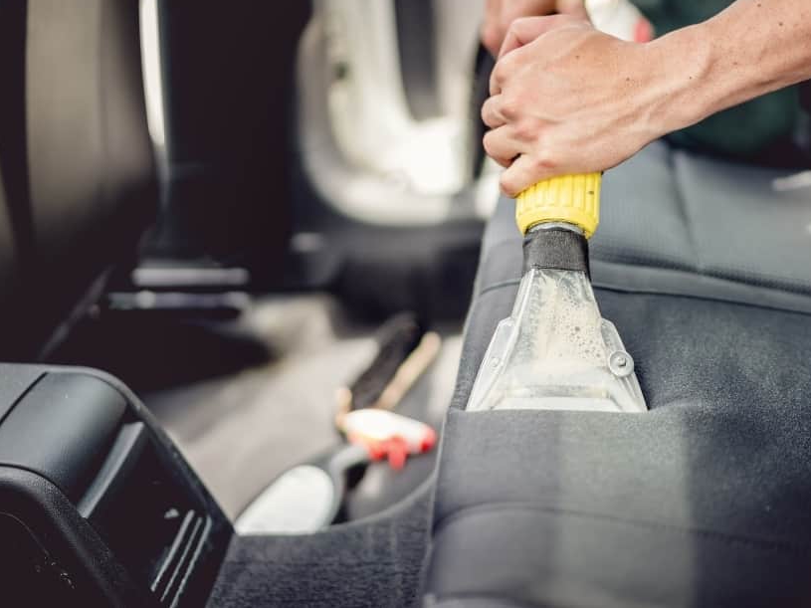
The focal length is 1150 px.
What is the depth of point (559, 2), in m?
0.848
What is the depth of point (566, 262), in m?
0.679
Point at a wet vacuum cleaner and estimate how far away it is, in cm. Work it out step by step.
Position in the image: (556, 314)
Endpoints: (556, 408), (558, 178)
Span in pixels = √((558 − 556)² + (408 − 178)²) = 230 px
Real span ≈ 13.1 cm
Distance = focal length × real span ÷ span in pixels = 1150 × 13.1 ÷ 230 = 65.5 cm
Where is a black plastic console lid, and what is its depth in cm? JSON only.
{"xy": [60, 430], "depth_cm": 69.7}
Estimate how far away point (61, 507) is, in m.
0.669
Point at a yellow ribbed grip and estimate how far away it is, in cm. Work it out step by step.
Position in the image: (561, 202)
Endpoints: (514, 211), (600, 195)
Span in pixels = √((600 − 514)² + (211 − 195)²) = 87 px
Real span ≈ 5.4 cm
Distance = focal length × real span ÷ span in pixels = 1150 × 5.4 ÷ 87 = 71.4 cm
